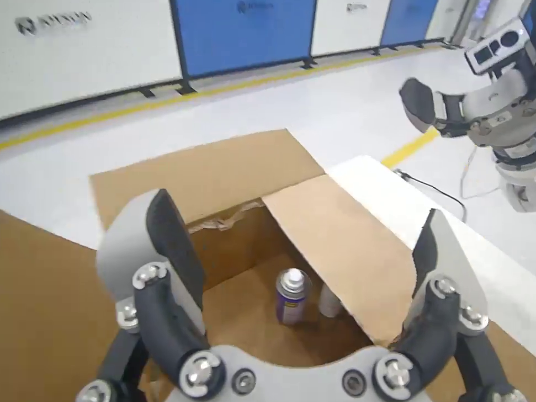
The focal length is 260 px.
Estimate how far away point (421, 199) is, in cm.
65.3
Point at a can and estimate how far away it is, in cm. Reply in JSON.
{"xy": [292, 283], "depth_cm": 32.6}
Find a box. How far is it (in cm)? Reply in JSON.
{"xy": [260, 210], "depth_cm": 36.9}
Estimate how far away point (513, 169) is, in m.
0.284
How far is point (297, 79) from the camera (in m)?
2.719
